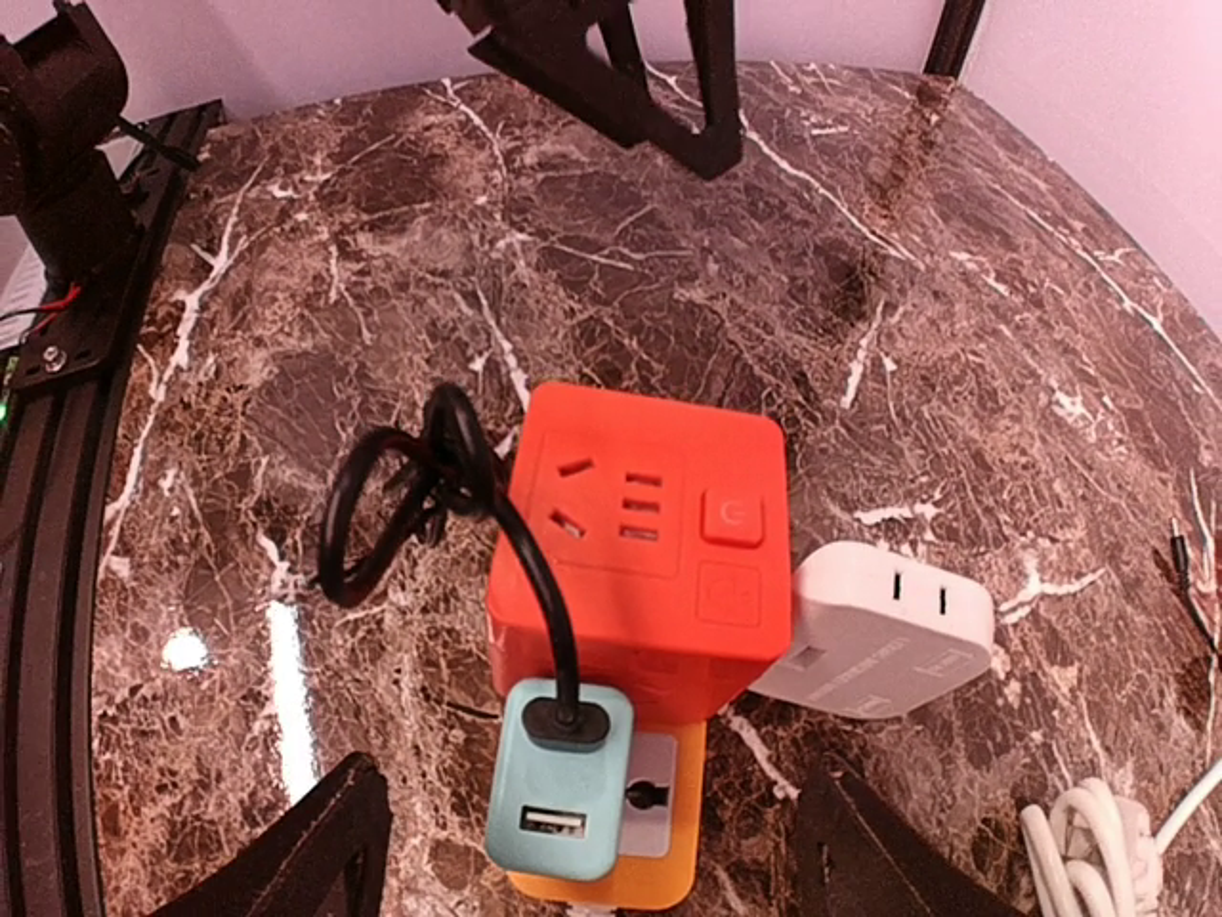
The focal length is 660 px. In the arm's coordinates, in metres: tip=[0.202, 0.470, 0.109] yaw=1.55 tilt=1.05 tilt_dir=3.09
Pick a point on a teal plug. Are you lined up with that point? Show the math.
Teal plug: at (556, 780)
Where the gripper would land if it went straight down: (589, 803)
Error right in the image ≈ -0.006 m
Error up in the image ≈ 0.005 m
Image right, in the arm's axes = (cos(yaw), sin(yaw)) = (cos(1.55), sin(1.55)) = (0.021, 1.000)
Image up, in the arm's axes = (-sin(yaw), cos(yaw)) = (-1.000, 0.021)
Move = error right · image right + error up · image up = -0.006 · (0.021, 1.000) + 0.005 · (-1.000, 0.021) = (-0.005, -0.006) m
Goal = tip + move = (0.202, 0.470) + (-0.005, -0.006) = (0.197, 0.464) m
Length of the move = √((-0.005)² + (-0.006)²) = 0.008 m
Lined up (within 0.02 m)? 0.008 < 0.02, so yes
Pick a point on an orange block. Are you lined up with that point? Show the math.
Orange block: at (650, 874)
Where the gripper would land if it went straight down: (589, 803)
Error right in the image ≈ 0.017 m
Error up in the image ≈ -0.015 m
Image right, in the arm's axes = (cos(yaw), sin(yaw)) = (cos(1.55), sin(1.55)) = (0.021, 1.000)
Image up, in the arm's axes = (-sin(yaw), cos(yaw)) = (-1.000, 0.021)
Move = error right · image right + error up · image up = 0.017 · (0.021, 1.000) + (-0.015) · (-1.000, 0.021) = (0.015, 0.017) m
Goal = tip + move = (0.202, 0.470) + (0.015, 0.017) = (0.217, 0.487) m
Length of the move = √(0.015² + 0.017²) = 0.023 m
Lined up (within 0.02 m)? 0.023 ≥ 0.02, so no
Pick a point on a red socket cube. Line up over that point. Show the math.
Red socket cube: at (640, 545)
Where the gripper would land if it went straight down: (589, 803)
Error right in the image ≈ 0.009 m
Error up in the image ≈ 0.048 m
Image right, in the arm's axes = (cos(yaw), sin(yaw)) = (cos(1.55), sin(1.55)) = (0.021, 1.000)
Image up, in the arm's axes = (-sin(yaw), cos(yaw)) = (-1.000, 0.021)
Move = error right · image right + error up · image up = 0.009 · (0.021, 1.000) + 0.048 · (-1.000, 0.021) = (-0.048, 0.010) m
Goal = tip + move = (0.202, 0.470) + (-0.048, 0.010) = (0.154, 0.480) m
Length of the move = √((-0.048)² + 0.010²) = 0.049 m
Lined up before the move (within 0.02 m)? 0.049 ≥ 0.02, so no
